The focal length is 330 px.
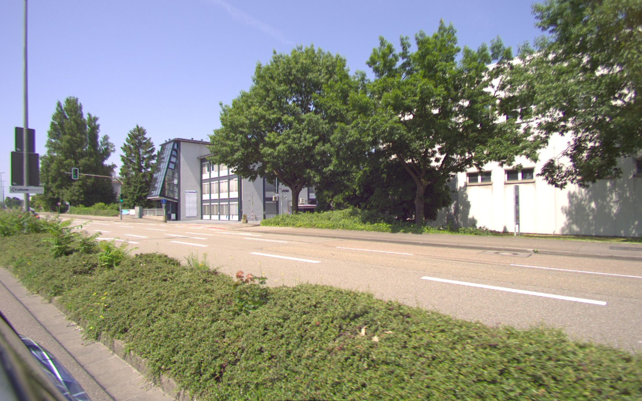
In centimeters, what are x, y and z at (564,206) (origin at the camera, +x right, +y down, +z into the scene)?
(1751, 44, 2348)

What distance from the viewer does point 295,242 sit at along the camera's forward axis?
50.8 feet

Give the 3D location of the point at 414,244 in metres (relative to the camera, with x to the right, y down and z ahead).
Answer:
(4.27, 1.93, 14.53)

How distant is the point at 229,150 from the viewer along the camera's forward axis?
91.8ft

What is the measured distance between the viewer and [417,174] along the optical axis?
23.4 metres

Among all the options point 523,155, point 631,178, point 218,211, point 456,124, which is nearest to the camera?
point 523,155

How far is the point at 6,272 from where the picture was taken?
7.63 meters

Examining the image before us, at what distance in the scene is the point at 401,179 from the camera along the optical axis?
2335 cm

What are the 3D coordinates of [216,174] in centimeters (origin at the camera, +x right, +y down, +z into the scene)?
(-1653, -404, 5529)

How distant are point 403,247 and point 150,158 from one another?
65.5 m

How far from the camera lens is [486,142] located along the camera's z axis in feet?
56.9

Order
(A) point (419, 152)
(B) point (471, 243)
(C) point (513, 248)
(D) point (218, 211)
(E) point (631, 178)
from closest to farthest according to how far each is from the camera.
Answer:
(C) point (513, 248), (B) point (471, 243), (A) point (419, 152), (E) point (631, 178), (D) point (218, 211)

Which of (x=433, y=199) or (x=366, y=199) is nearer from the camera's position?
(x=433, y=199)

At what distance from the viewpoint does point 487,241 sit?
14.0 metres

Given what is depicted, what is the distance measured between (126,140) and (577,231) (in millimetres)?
72584

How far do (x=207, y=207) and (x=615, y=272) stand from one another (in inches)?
2198

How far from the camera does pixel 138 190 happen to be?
61.3 metres

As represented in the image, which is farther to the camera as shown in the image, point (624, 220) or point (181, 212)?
point (181, 212)

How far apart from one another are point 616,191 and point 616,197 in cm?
36

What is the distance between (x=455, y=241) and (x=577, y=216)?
14550mm

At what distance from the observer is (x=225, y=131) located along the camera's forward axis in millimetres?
29565

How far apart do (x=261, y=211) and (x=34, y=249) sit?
142 feet

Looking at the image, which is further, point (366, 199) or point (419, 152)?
point (366, 199)
